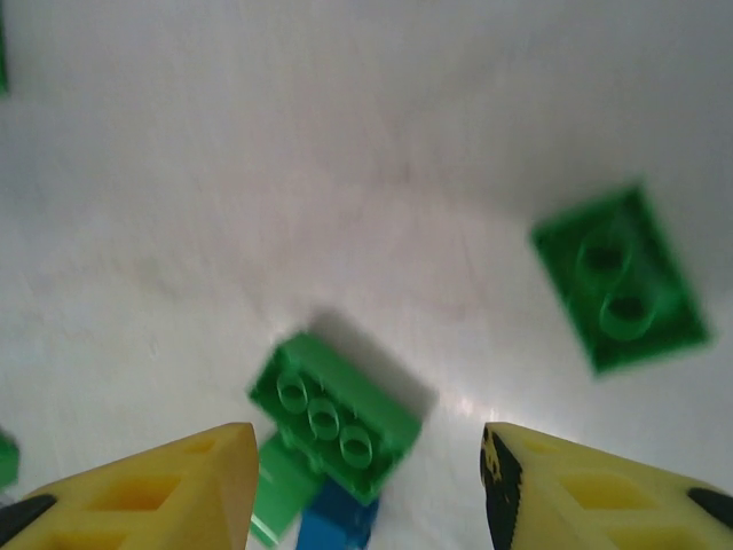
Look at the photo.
Operator: Tell me how far into the scene the larger green brick located at (338, 416) sits, measured from the camera.
(A) 17.0 cm
(B) 9.6 cm
Robot: (A)
Operator: Less than 30 cm between the lens and the smaller green brick located at (619, 279)?
(A) No
(B) Yes
Robot: (B)
Operator: how far between the larger green brick located at (338, 416) and the smaller green brick located at (619, 279)
(A) 22.1 cm
(B) 96.0 cm
(C) 10.6 cm
(D) 46.0 cm
Robot: (C)
Operator: Depth estimate for the blue brick located at (338, 526), please.
(A) 17.3 cm
(B) 4.1 cm
(C) 35.7 cm
(D) 8.4 cm
Robot: (A)
Operator: Point (543, 526) — depth?
(A) 10.7 cm
(B) 6.3 cm
Robot: (B)
